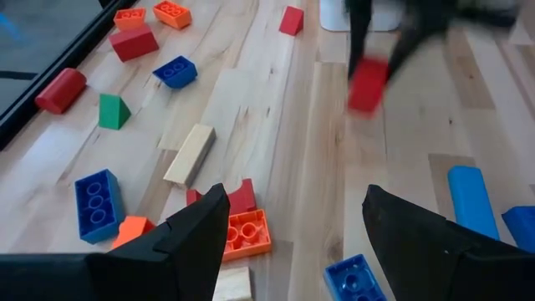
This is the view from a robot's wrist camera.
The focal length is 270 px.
In 3D, how far are the fingertips from the orange block near <247, 235>? Answer in a sentence.
=> The Euclidean distance from the gripper fingertips to the orange block near <247, 235> is 5.5 in.
From the tips of the fingers, how far forward along the approach axis is the red curved block near <56, 97>? Answer in a sentence.
=> Counting only the direction the gripper points, the red curved block near <56, 97> is ahead of the jaw tips by 9.6 in.
Does the blue brick near <177, 72> lie on the left-hand or right-hand side of the gripper? Answer in a sentence.
=> Measured against the claw, the blue brick near <177, 72> lies left.
